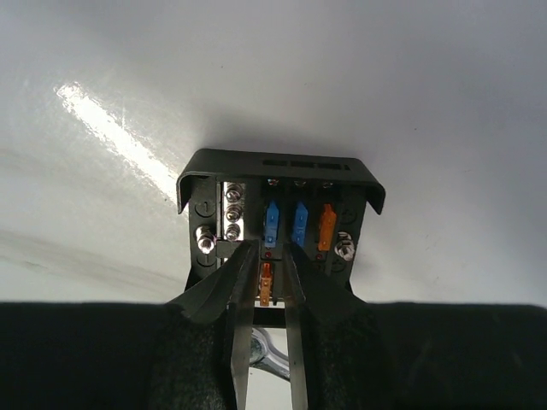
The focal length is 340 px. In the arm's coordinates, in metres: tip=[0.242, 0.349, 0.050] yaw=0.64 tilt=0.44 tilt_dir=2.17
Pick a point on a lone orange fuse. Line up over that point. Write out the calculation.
Lone orange fuse: pixel (266, 286)
Where the gripper would land: (263, 244)
Offset right in the picture ≈ 0.001 m
Offset up in the picture ≈ -0.022 m
Picture right, in the arm's axes = (cos(yaw), sin(yaw)) = (cos(0.64), sin(0.64)) = (0.802, 0.597)
Picture up, in the arm's axes = (-sin(yaw), cos(yaw)) = (-0.597, 0.802)
Move = offset right × picture right + offset up × picture up = 0.001 × (0.802, 0.597) + (-0.022) × (-0.597, 0.802) = (0.014, -0.017) m
Target = tip + move = (0.242, 0.349) + (0.014, -0.017) = (0.256, 0.332) m
Length of the move = √(0.014² + (-0.017)²) = 0.022 m
Lined up to begin with (within 0.02 m)? 0.022 ≥ 0.02, so no
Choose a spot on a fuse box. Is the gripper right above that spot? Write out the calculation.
Fuse box: pixel (278, 162)
Where the gripper would land: (263, 244)
Offset right in the picture ≈ 0.007 m
Offset up in the picture ≈ 0.033 m
Picture right, in the arm's axes = (cos(yaw), sin(yaw)) = (cos(0.64), sin(0.64)) = (0.802, 0.597)
Picture up, in the arm's axes = (-sin(yaw), cos(yaw)) = (-0.597, 0.802)
Move = offset right × picture right + offset up × picture up = 0.007 × (0.802, 0.597) + 0.033 × (-0.597, 0.802) = (-0.014, 0.031) m
Target = tip + move = (0.242, 0.349) + (-0.014, 0.031) = (0.228, 0.380) m
Length of the move = √((-0.014)² + 0.031²) = 0.034 m
Lined up (within 0.02 m)? 0.034 ≥ 0.02, so no
